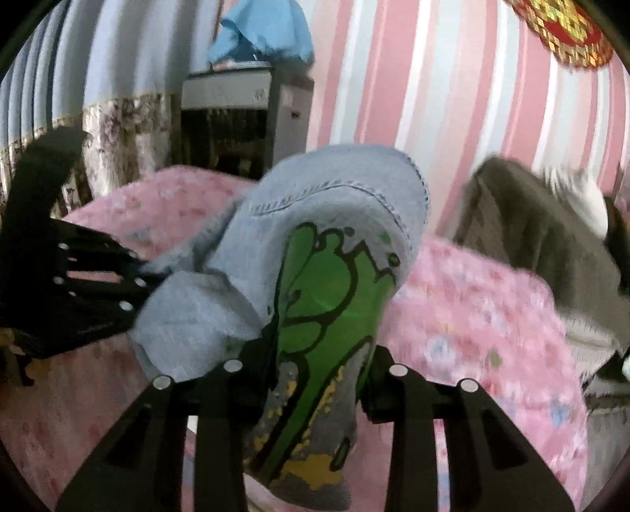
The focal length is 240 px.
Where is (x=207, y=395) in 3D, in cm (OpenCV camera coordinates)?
(-3.4, 4.3, 6.1)

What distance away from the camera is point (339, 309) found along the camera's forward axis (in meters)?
0.087

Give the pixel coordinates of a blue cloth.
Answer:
[259,28]

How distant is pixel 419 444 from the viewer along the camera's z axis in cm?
4.4

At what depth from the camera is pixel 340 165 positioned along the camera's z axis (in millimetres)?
151

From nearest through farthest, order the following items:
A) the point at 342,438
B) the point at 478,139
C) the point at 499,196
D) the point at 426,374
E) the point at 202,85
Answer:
1. the point at 342,438
2. the point at 426,374
3. the point at 499,196
4. the point at 202,85
5. the point at 478,139

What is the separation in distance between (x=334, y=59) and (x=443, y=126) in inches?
17.81

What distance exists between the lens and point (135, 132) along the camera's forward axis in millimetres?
558

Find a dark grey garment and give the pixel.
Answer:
(528, 220)

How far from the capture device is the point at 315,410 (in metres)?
0.066

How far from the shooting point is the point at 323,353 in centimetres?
7.7

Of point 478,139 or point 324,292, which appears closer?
point 324,292

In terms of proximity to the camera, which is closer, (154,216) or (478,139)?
(154,216)

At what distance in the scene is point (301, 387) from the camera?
70 millimetres

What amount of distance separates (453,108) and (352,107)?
35.7 cm

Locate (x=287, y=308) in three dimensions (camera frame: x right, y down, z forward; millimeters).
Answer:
(-11, 20, 96)

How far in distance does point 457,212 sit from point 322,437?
0.927 meters

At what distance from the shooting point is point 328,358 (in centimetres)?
7.6

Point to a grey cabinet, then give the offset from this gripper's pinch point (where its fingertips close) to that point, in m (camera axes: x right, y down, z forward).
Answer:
[244, 114], offset (-0.195, -0.431, 0.429)

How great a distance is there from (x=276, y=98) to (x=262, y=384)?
66.7 cm
